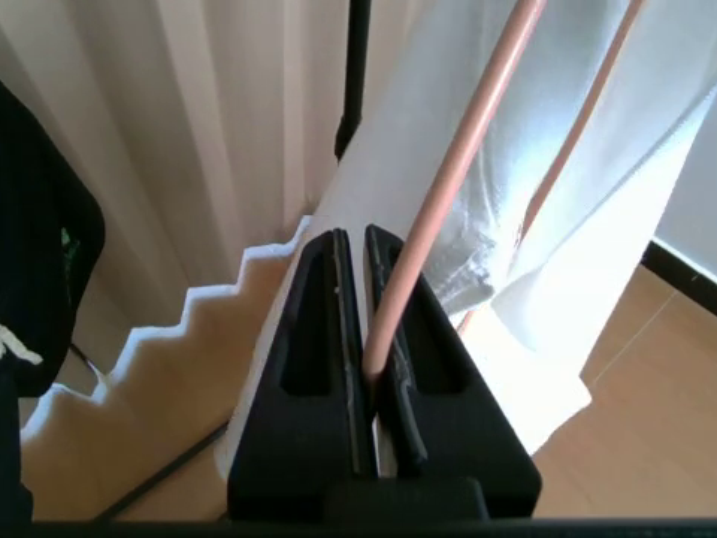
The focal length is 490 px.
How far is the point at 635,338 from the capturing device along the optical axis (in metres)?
1.224

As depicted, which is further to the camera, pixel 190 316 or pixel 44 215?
pixel 190 316

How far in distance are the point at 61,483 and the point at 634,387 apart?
4.219 feet

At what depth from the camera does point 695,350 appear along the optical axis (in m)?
1.207

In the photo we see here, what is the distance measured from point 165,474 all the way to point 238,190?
2.085 feet

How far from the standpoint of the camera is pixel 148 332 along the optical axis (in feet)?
3.926

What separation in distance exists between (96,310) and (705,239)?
1.388 metres

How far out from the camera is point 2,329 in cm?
36.9

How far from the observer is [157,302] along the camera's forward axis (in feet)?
3.723

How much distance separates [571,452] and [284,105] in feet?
3.050

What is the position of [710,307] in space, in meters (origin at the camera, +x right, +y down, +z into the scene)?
(0.849, 0.092, 1.251)

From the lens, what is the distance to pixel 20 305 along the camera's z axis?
416 millimetres

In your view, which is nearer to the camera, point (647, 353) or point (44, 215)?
point (44, 215)

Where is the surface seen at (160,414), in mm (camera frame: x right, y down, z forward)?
(-461, 338, 1093)

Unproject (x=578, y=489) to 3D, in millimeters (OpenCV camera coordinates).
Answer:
(442, 446, 1021)

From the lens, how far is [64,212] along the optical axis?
53.4cm

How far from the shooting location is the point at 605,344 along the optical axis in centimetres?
123.4

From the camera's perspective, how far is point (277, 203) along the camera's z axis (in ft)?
3.733

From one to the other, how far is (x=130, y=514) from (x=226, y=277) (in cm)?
57.3

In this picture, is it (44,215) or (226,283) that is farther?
(226,283)

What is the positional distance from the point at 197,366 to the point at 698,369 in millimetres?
1169
